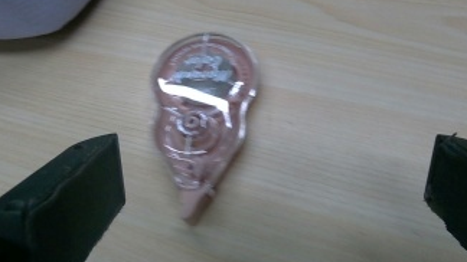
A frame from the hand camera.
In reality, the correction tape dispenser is four centimetres wide.
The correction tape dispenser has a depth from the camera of fourteen centimetres.
